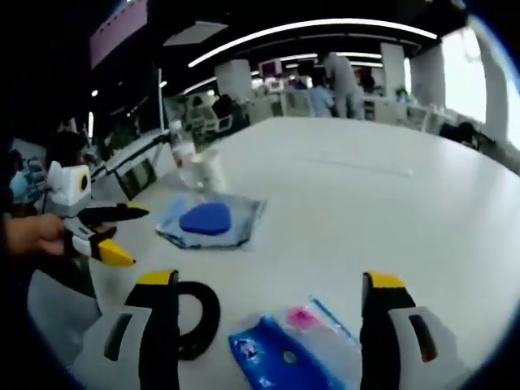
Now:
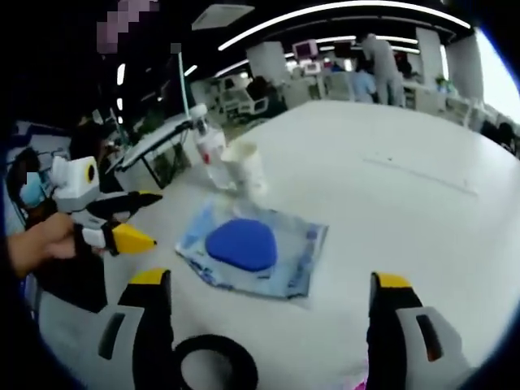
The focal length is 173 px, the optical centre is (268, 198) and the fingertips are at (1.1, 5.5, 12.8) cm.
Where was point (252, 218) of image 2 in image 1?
[214, 202]
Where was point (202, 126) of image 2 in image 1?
[177, 137]
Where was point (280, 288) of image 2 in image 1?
[232, 240]
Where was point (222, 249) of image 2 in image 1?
[191, 224]
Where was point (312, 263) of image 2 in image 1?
[253, 221]
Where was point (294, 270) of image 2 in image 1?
[242, 228]
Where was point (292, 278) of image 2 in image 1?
[240, 233]
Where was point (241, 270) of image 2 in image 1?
[206, 235]
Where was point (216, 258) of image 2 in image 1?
[187, 231]
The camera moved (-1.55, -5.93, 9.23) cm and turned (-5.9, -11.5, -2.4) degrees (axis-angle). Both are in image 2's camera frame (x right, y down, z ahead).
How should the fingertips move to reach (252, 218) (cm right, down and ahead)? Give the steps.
In image 1: (214, 202)
Lens distortion: small
Without the rotation = (214, 202) rotated by (5.9, 11.5, 2.4) degrees = (250, 183)
Parallax in y = 183 − 218 = -35 px
Pixels from centre = 183 − 198 = -15 px
Depth = (focal length × move down − pixels from centre × move ahead) / parallax = (173 × (-5.93) − (-15) × 9.23) / (-35) = (-1025.89 − (-138.45)) / (-35) = -887.44 / (-35) = 25.4 cm
Right of the camera ≈ -2.4 cm
Down from the camera ≈ 3.1 cm
Offset = (right, down, depth) − fingertips = (-2.4, 3.1, 25.4) − (1.1, 5.5, 12.8) = (-3.5, -2.4, 12.6) cm
Between the fingers? no
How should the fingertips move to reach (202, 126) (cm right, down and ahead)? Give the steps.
In image 1: (177, 137)
Lens distortion: too large to triangulate
Depth by eye ≈ 27.5 cm
Right of the camera ≈ -11.8 cm
Down from the camera ≈ -12.9 cm
Offset = (right, down, depth) − fingertips = (-11.8, -12.9, 27.5) − (1.1, 5.5, 12.8) = (-12.9, -18.4, 14.7) cm
Between the fingers? no
